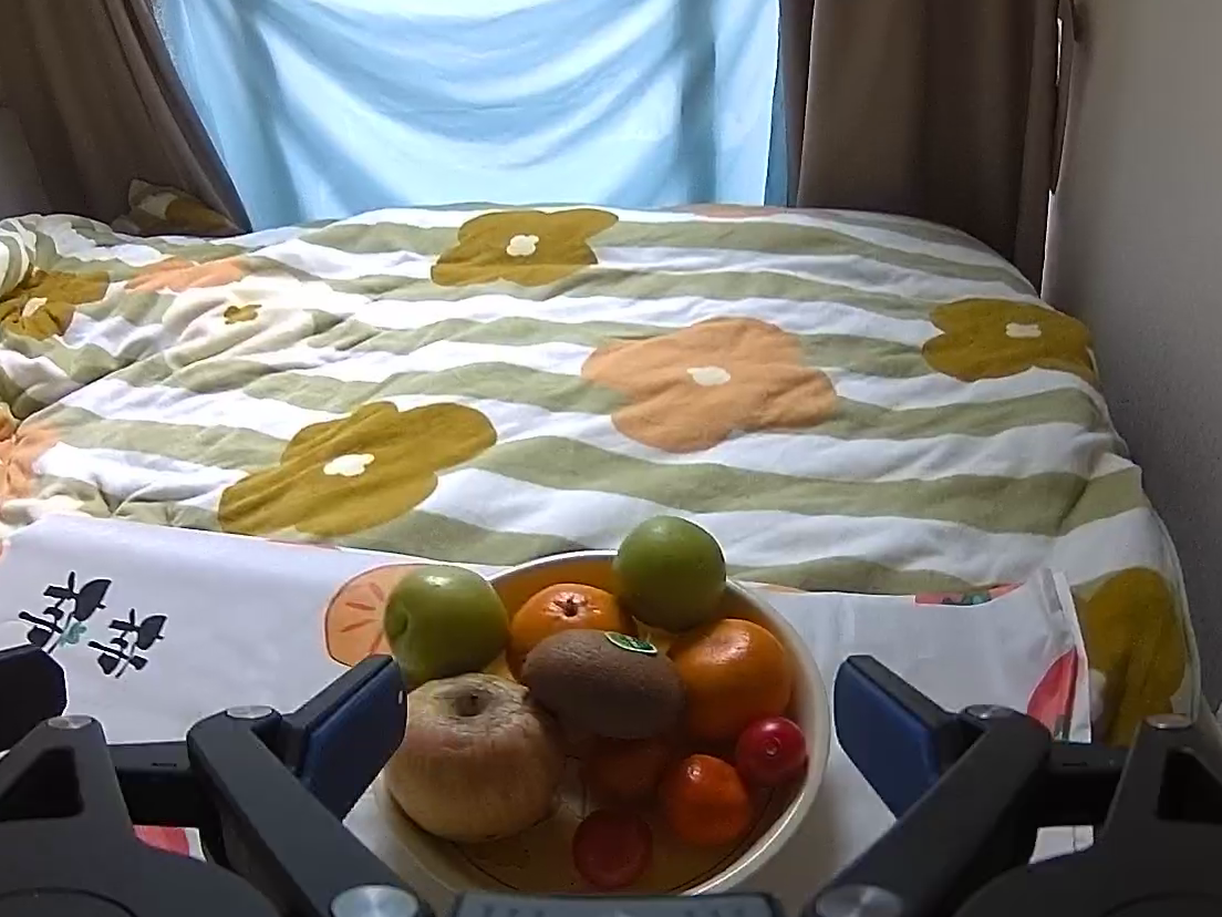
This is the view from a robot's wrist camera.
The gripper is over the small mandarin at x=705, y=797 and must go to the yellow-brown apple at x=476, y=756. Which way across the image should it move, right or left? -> left
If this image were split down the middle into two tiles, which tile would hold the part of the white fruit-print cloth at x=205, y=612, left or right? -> left
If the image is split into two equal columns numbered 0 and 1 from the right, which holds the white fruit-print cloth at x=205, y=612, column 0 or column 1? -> column 1
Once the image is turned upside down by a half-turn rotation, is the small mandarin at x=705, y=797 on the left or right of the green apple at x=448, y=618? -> left
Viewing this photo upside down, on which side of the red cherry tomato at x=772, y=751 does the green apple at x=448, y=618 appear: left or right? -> right
